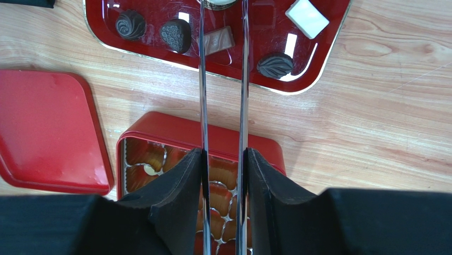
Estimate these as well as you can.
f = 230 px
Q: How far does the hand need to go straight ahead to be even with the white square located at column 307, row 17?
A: 12.0cm
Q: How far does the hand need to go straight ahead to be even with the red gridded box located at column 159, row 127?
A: 7.4cm
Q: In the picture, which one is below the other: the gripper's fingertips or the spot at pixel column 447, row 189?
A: the spot at pixel column 447, row 189
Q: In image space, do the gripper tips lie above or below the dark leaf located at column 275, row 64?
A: below
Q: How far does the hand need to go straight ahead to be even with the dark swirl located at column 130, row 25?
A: 13.6cm
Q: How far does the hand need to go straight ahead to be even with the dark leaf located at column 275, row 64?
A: 10.5cm
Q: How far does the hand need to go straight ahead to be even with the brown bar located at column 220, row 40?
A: 12.2cm
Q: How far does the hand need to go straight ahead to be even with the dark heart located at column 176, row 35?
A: 12.7cm
